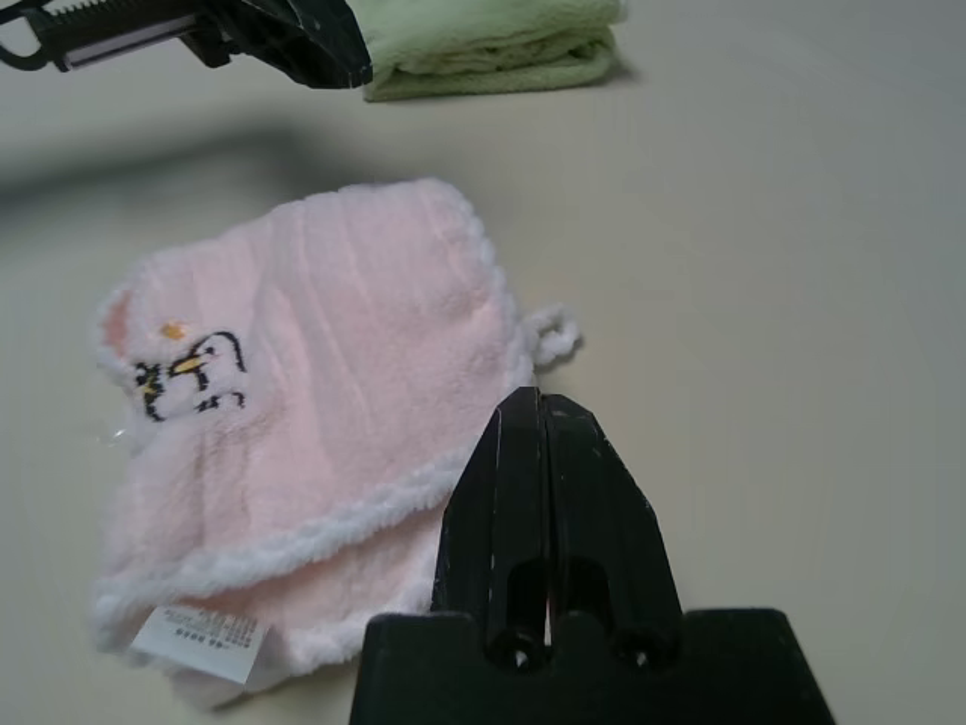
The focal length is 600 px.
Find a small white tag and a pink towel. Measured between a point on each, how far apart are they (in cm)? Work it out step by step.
Small white tag: pixel (213, 642), depth ~ 13.7 cm
Pink towel: pixel (313, 361), depth ~ 17.7 cm
Gap across the image ~ 6.6 cm
Depth gap = 17.7 - 13.7 = 4.0 cm
Straight-line distance = sqrt(gap across the image**2 + depth gap**2) = sqrt(6.6**2 + 4.0**2) = 7.7 cm
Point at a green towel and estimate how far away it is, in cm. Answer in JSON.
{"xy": [430, 46], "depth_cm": 35.0}
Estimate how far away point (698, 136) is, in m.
0.357
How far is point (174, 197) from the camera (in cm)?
30.0
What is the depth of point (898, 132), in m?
0.374
